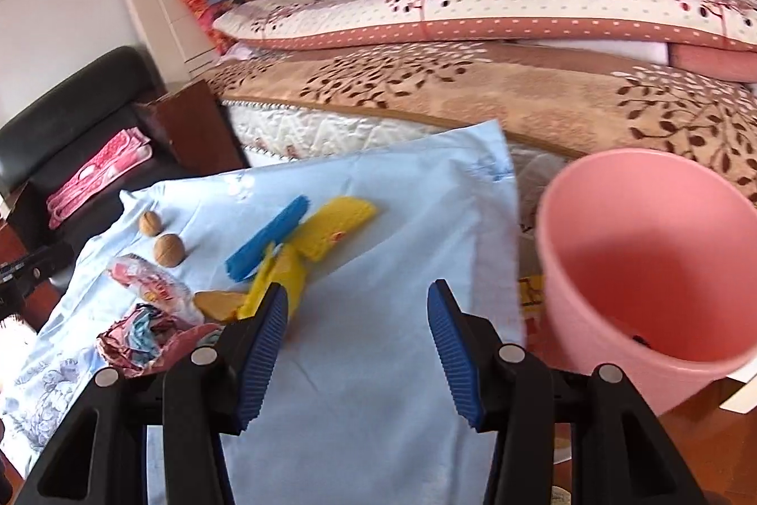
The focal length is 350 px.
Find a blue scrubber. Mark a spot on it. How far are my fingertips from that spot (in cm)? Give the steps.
Where the fingertips would meet: pixel (362, 298), depth ≈ 12.9 cm
Blue scrubber: pixel (267, 240), depth ≈ 27.4 cm
Ahead = object depth − fingertip depth = 27.4 − 12.9 = 14.5 cm
Right of the fingertips ≈ -7.6 cm
Down from the fingertips ≈ -0.6 cm
Straight-line distance = √(ahead² + right² + down²) = √(14.5² + (-7.6)² + (-0.6)²) = 16.4 cm
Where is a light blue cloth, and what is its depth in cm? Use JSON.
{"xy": [419, 215], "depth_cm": 30.1}
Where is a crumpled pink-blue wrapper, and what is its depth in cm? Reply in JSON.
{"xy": [149, 339], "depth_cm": 21.6}
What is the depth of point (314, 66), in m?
0.788
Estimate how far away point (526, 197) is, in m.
0.471
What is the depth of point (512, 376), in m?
0.068
